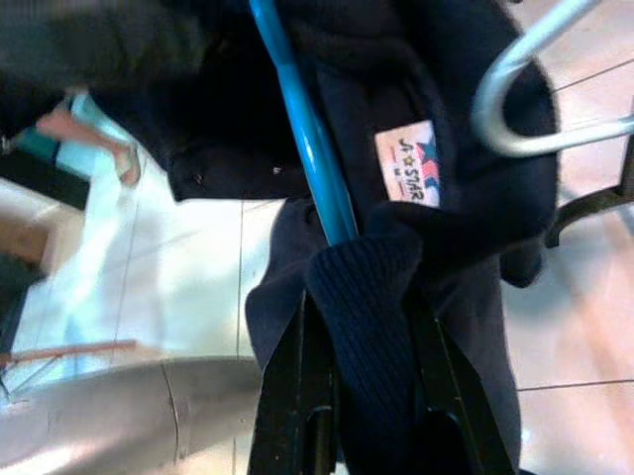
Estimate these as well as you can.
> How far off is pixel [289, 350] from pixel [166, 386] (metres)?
Around 0.346 metres.
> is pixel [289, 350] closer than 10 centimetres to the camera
yes
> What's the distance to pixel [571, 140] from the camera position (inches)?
That's 3.9 inches.
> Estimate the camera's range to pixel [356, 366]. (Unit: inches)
I'd say 2.7 inches.
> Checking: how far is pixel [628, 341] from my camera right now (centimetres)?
Around 59.1 centimetres.
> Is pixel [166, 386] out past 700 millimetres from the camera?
no
